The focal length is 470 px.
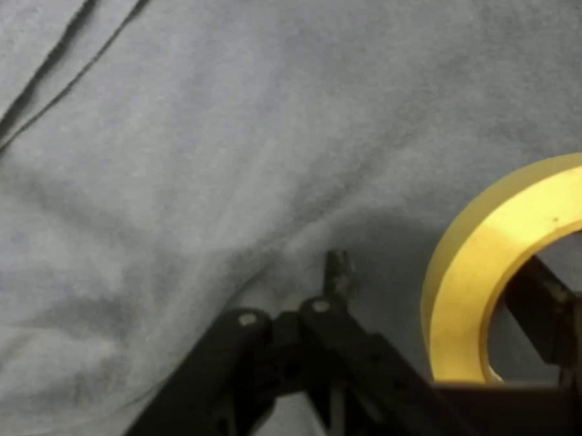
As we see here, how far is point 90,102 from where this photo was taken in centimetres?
17.6

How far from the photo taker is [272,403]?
12.1 cm

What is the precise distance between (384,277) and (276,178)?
0.177 ft

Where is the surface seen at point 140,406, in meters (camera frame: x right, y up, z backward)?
(-0.062, -0.078, -0.204)

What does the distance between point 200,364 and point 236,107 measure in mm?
96

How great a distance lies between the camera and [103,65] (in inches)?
6.76

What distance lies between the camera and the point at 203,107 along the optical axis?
0.557 feet

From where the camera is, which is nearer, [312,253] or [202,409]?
[202,409]

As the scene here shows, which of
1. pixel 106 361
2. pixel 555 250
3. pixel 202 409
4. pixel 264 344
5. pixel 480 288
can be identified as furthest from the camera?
pixel 106 361

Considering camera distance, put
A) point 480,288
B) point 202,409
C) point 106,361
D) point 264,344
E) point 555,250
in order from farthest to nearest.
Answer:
point 106,361 → point 555,250 → point 480,288 → point 264,344 → point 202,409

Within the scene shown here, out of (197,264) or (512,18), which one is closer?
(512,18)

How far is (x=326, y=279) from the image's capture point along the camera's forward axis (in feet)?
0.472

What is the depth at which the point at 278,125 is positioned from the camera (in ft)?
0.547

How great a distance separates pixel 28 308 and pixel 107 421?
2.27 inches

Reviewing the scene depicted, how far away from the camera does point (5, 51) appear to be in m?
0.168

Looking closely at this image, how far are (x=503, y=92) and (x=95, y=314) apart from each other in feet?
0.569

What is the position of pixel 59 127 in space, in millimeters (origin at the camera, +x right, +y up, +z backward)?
(-83, 33, -180)

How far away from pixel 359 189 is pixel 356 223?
0.012m

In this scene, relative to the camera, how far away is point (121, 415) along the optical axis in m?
0.207

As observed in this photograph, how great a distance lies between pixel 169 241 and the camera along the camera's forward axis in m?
0.184

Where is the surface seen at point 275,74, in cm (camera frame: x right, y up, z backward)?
(-0.5, 4.9, -16.3)

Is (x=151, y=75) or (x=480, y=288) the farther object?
(x=151, y=75)

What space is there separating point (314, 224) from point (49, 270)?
0.105m
